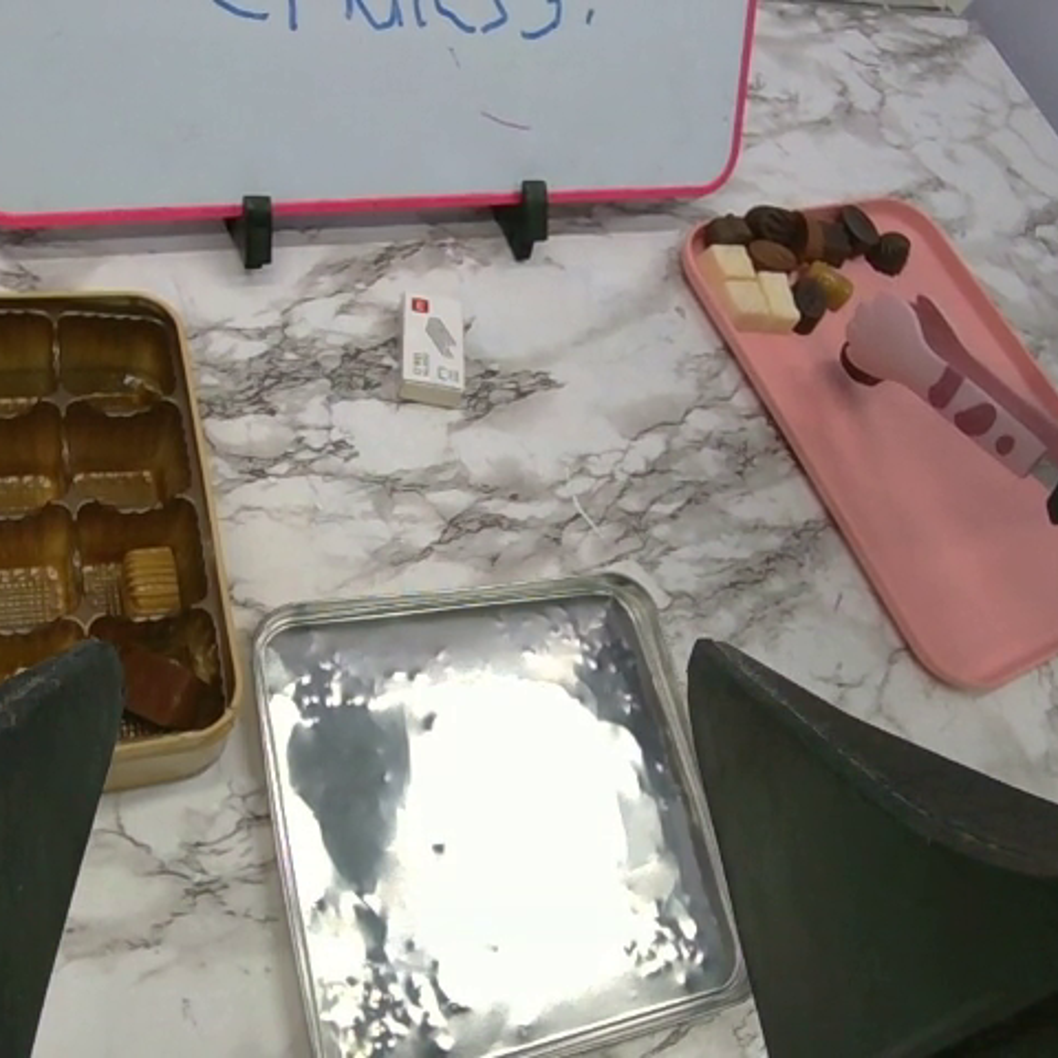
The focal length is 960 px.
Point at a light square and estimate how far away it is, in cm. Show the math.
Location: (148, 583)
Edges: (152, 547), (152, 618)
Size in pixels = 618 - 547 = 71 px
Actual size ≈ 2.7 cm
Distance = focal length · actual size / size in pixels = 960 · 2.7 / 71 = 36.5 cm
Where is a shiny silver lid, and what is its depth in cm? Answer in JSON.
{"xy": [486, 818], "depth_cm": 38.2}
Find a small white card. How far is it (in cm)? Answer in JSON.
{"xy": [435, 351], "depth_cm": 46.1}
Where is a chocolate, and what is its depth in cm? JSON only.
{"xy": [794, 241], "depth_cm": 57.7}
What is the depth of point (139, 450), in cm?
38.0
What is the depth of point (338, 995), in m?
0.338
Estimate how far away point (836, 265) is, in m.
0.598
